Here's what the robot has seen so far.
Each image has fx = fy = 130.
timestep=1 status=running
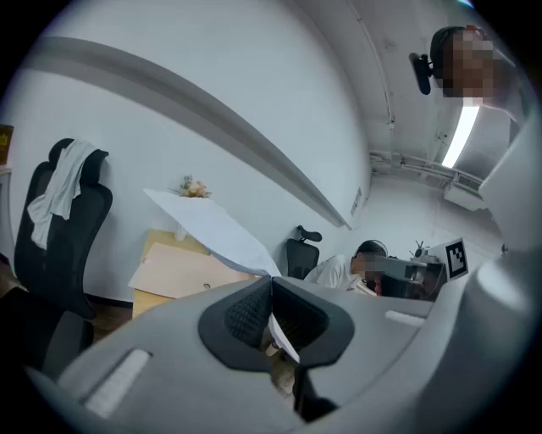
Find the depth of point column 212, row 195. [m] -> Roughly 0.79 meters.
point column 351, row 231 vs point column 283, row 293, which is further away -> Farther: point column 351, row 231
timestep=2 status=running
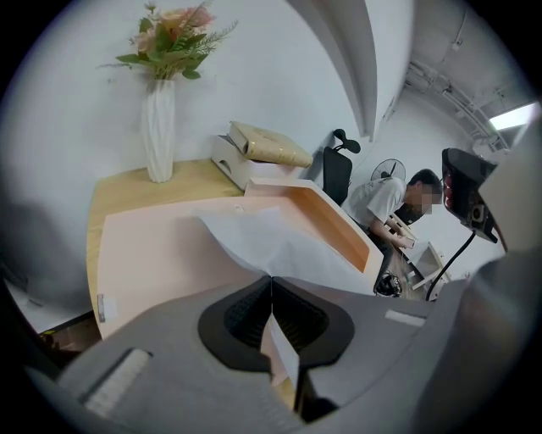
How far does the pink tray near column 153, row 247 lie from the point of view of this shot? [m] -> Approximately 0.16 meters.
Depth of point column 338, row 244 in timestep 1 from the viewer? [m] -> Approximately 2.90 meters.
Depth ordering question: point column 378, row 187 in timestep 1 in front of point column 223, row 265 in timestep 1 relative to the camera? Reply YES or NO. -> NO
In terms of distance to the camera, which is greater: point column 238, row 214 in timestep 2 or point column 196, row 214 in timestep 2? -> Point column 238, row 214 in timestep 2 is more distant.
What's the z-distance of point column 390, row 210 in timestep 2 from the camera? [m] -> 0.65 meters from the camera.
